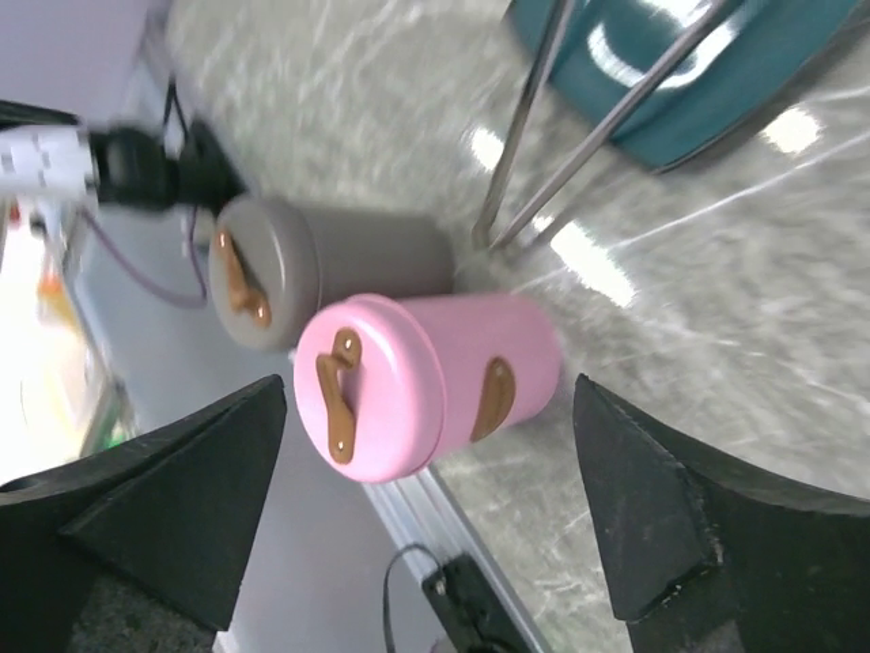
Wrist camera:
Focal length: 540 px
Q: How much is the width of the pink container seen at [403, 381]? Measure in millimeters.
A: roughly 96 mm
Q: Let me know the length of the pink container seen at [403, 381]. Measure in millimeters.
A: roughly 187 mm
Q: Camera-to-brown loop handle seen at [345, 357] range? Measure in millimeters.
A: roughly 293 mm
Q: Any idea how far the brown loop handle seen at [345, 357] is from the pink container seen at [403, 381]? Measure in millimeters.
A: roughly 39 mm
